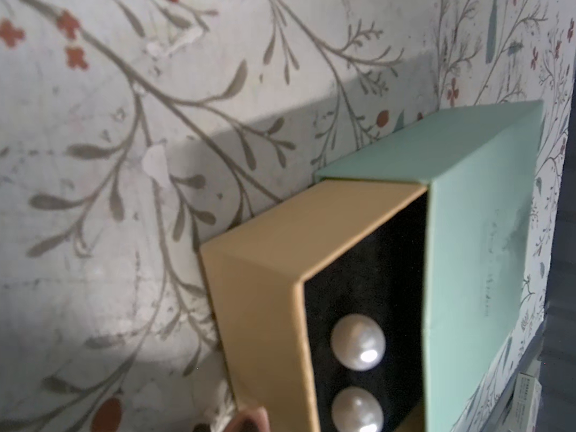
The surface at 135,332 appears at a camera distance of 7.5 cm.
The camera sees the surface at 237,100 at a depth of 9.1 cm.
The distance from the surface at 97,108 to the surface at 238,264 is 4.0 cm.
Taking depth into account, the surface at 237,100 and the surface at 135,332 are 5.8 cm apart.
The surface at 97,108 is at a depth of 6.5 cm.
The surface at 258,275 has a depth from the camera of 7.1 cm.
